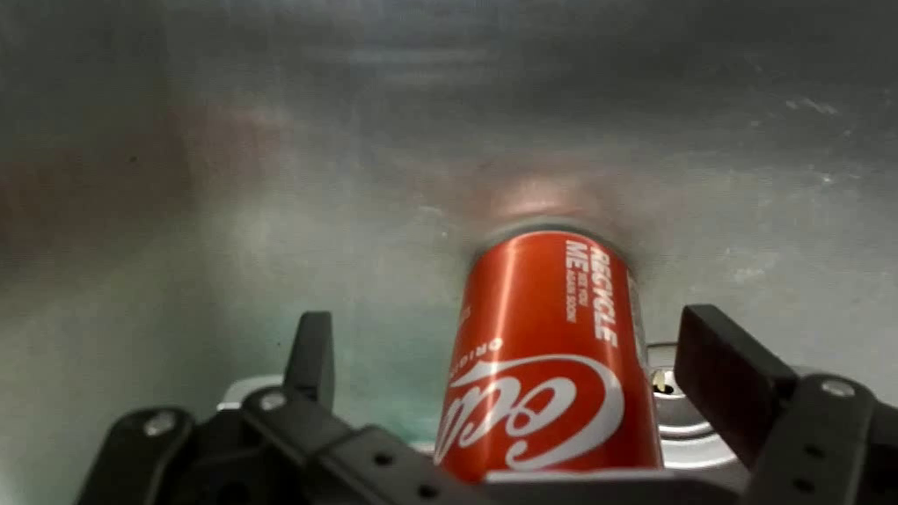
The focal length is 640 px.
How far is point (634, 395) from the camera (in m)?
0.158
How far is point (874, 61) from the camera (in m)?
0.159
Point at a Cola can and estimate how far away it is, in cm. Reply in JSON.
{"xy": [548, 356], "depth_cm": 16.2}
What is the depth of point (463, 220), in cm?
21.1
